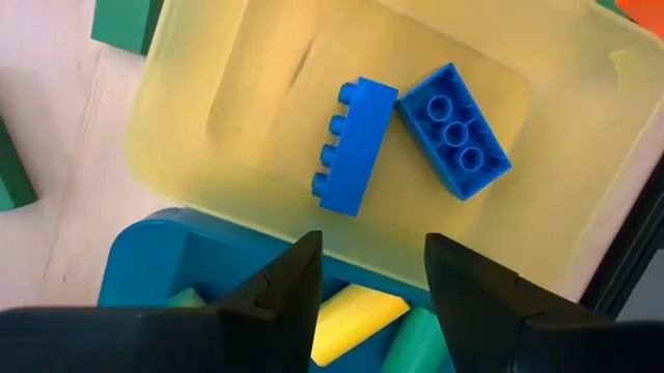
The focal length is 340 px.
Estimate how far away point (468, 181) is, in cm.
17.9
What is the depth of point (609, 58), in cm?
19.5
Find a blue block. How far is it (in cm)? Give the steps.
Position in the image: (439, 112)
Edges: (425, 151), (483, 115)
Apparent size = sqrt((483 - 425)^2 + (151 - 115)^2) = 68 px
Physical size ≈ 3.3 cm
Distance from the camera = focal length * physical size / apparent size = 340 * 3.3 / 68 = 16.5 cm
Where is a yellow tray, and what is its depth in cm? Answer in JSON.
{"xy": [254, 58], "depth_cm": 17.7}
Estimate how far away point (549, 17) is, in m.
0.186
